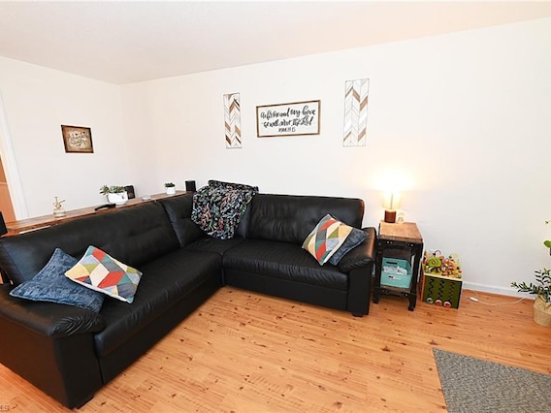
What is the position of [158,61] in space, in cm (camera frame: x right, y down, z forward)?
(-132, -164, 294)

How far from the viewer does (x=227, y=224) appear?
2.96 m

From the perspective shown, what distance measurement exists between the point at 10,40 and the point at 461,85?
13.4ft

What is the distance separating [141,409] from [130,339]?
0.41 m

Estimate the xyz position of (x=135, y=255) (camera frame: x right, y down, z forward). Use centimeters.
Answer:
(-121, 42, 225)

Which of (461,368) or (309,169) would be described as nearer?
(461,368)

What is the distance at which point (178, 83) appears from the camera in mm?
3534

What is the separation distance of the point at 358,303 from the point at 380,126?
68.9 inches

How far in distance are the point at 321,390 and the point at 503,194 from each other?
2328 millimetres

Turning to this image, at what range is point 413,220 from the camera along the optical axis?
2709 millimetres

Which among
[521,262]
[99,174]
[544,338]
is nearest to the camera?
[544,338]

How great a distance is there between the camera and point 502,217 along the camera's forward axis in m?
2.40

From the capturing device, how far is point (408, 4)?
1841mm

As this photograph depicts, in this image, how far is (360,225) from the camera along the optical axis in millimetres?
2662

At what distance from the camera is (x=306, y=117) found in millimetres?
2925

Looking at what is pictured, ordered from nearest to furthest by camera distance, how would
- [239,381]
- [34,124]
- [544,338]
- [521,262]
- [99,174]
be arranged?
[239,381], [544,338], [521,262], [34,124], [99,174]

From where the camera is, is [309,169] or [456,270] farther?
[309,169]

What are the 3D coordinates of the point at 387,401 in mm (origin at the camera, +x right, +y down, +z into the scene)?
(637, 1112, 1474)

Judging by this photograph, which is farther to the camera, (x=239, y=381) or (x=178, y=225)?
(x=178, y=225)

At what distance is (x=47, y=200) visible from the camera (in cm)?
322

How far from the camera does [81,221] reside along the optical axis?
80.8 inches

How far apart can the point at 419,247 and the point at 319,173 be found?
4.30ft

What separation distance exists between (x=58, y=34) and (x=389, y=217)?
3.44m
